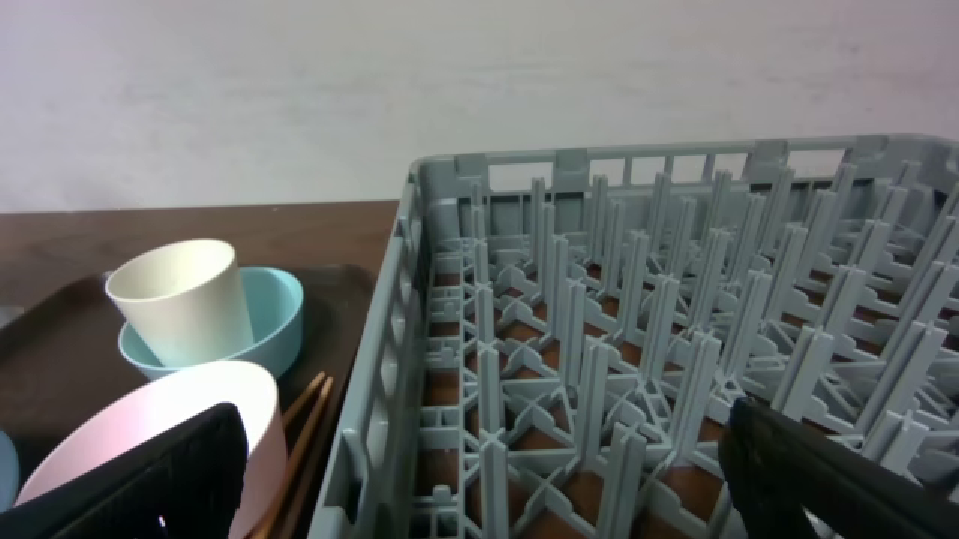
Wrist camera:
The approach-axis offset between the TCP and the chopsticks at (300,434) is 15.4 cm.
With respect to the fingers, the chopsticks at (300,434) is located on the left.
